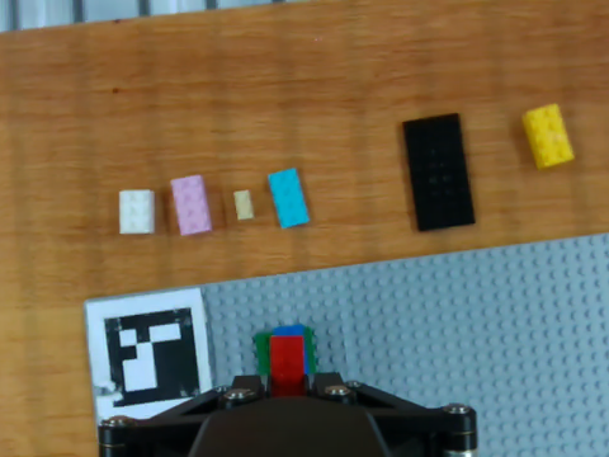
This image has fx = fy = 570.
Operator: Let me know the depth of the spot at (551,163). A rough figure will do.
Robot: 309 millimeters
Operator: Estimate how far the spot at (161,56) lies from the spot at (396,121) in the physical scene. A rough figure will do.
Robot: 135 millimeters
Operator: How far is the spot at (343,29) to the spot at (551,163)? A rough figure will do.
Robot: 133 millimeters
